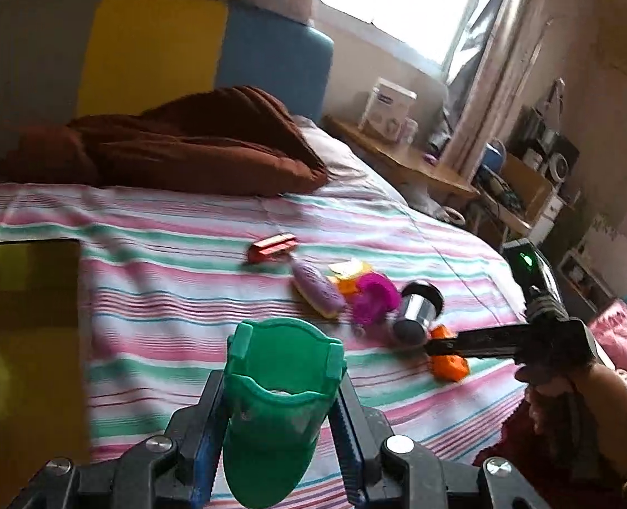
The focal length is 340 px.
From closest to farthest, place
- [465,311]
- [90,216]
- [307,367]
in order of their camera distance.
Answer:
1. [307,367]
2. [90,216]
3. [465,311]

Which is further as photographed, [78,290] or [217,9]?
[217,9]

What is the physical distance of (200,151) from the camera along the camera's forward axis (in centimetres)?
45.1

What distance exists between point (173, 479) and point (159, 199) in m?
0.416

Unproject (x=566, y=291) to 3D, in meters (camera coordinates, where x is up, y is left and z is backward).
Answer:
(-0.220, -1.956, -2.085)

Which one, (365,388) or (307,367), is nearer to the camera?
(307,367)

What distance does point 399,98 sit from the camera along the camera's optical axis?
1211 millimetres

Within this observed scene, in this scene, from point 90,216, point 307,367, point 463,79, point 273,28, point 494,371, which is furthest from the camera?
point 463,79

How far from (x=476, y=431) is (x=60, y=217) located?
513mm

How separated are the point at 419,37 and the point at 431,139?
1.802ft

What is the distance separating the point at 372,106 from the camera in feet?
4.073

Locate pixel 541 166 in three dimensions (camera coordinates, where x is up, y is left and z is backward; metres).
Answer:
(0.655, -1.625, -1.976)

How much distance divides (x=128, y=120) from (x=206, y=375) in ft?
1.813

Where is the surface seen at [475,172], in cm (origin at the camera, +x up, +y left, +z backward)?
(48.5, -93.8, -178.6)

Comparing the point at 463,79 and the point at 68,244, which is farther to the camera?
the point at 463,79

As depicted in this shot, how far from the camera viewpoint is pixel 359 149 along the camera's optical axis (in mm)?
1200

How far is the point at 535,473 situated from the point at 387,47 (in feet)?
5.329

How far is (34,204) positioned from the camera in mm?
313

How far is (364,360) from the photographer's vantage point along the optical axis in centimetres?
32.0

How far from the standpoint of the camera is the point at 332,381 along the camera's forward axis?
9.2 cm

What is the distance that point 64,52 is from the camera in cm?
60.9

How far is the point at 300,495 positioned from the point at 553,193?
2414 mm

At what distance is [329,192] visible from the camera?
65.8 centimetres
